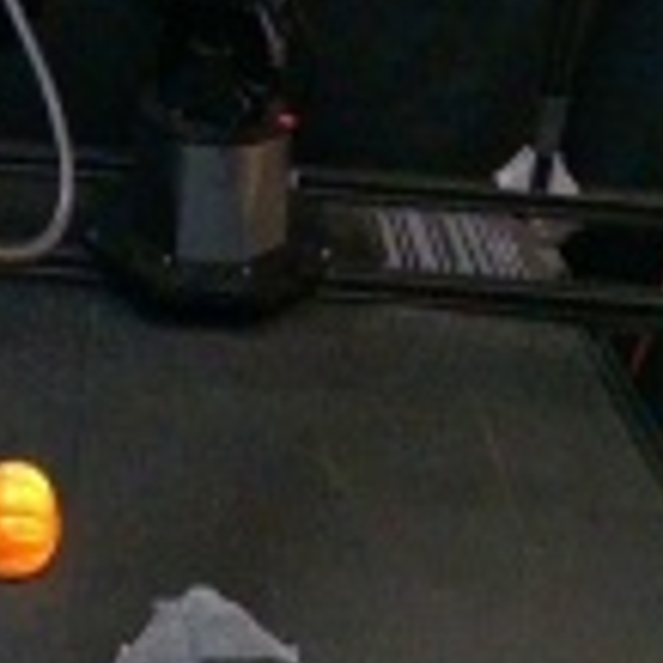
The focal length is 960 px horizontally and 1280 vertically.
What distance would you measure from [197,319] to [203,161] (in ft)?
0.318

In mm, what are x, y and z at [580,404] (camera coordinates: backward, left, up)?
(-758, -183, -43)

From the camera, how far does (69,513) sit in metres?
0.584

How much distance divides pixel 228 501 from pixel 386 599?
0.378 ft

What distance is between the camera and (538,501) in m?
0.659

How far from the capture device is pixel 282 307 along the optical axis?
81.5cm

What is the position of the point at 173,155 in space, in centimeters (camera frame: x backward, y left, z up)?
(-77.6, 12.9, 10.7)

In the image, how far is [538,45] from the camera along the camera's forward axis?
1.117 m

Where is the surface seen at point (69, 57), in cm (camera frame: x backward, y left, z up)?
(-105.3, 29.2, 23.0)

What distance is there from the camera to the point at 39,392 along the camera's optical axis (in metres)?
0.682

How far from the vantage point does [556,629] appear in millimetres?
569

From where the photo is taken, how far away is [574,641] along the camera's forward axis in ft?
1.840

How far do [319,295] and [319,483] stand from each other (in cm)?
22.5

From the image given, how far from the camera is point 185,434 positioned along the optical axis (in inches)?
26.17

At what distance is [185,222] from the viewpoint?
0.791 m
